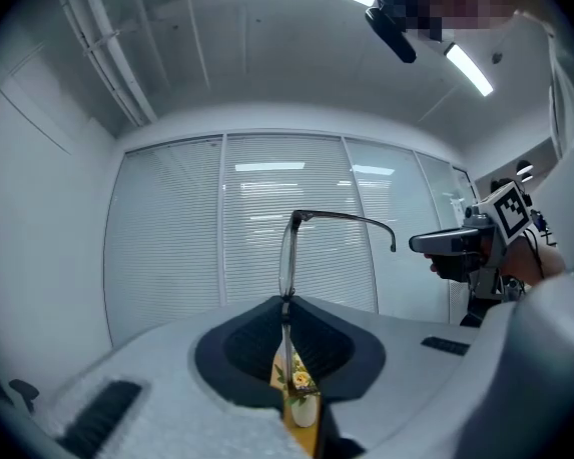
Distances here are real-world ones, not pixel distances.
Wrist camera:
The estimated distance from the spot at <171, 151> to the spot at <303, 174> is 116.1 centimetres.
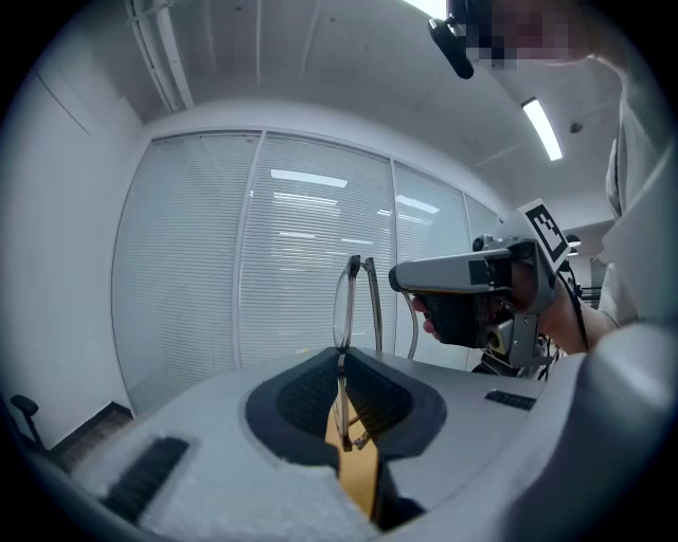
The estimated distance from the spot at <467, 274> to the spot at <253, 137> is 149.2 centimetres.
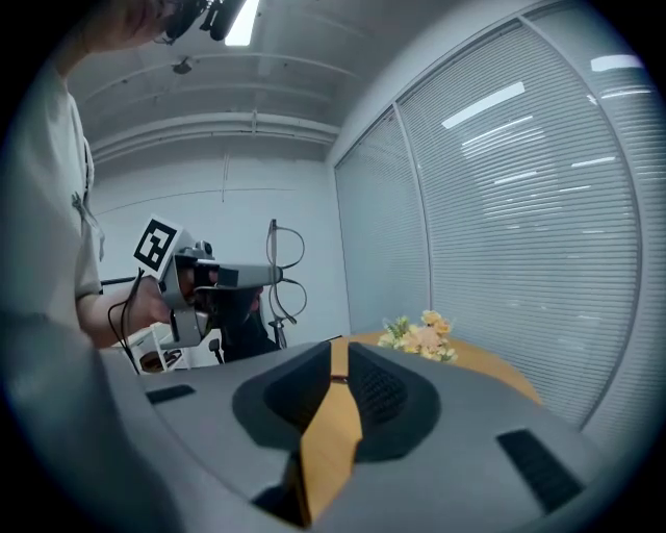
The estimated distance from the spot at <301, 149> to the spot at <445, 280> is 233.6 centimetres.
